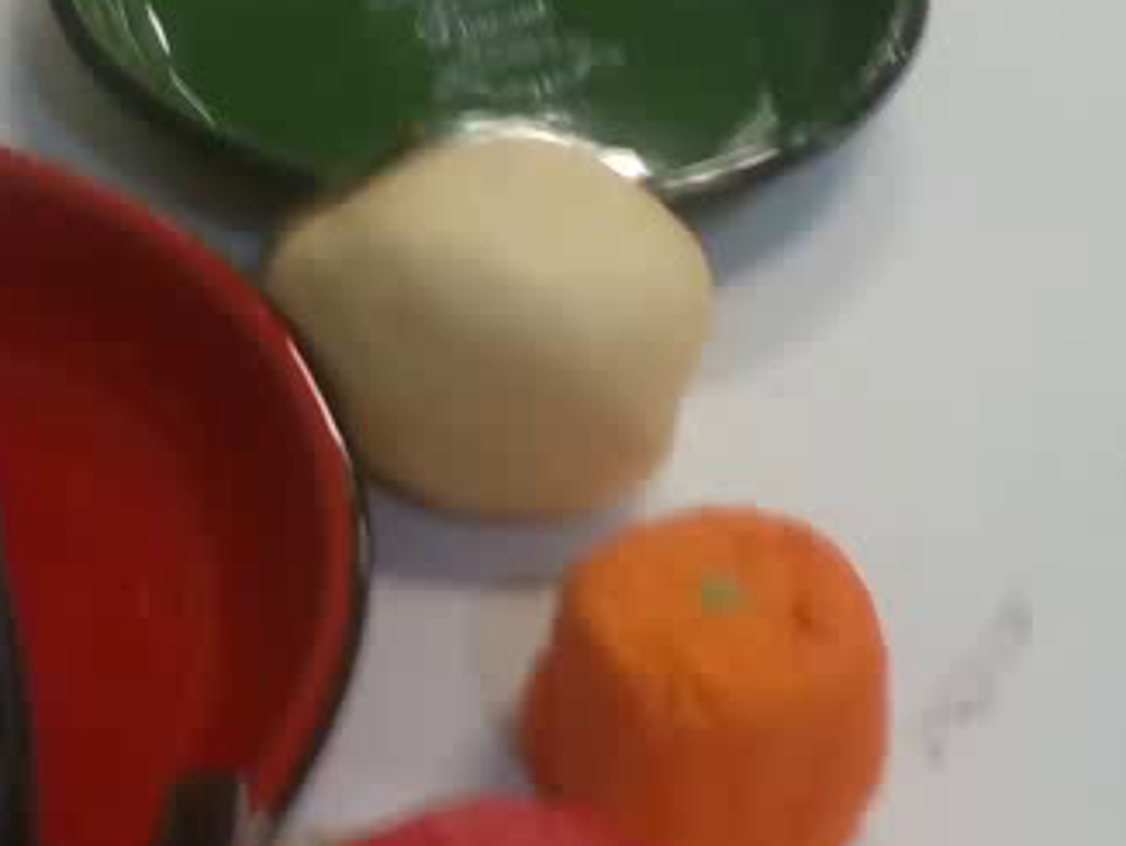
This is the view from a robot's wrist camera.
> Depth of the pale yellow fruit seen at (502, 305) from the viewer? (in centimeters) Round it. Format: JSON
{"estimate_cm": 39}
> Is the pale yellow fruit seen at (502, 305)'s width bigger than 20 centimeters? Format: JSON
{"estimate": false}
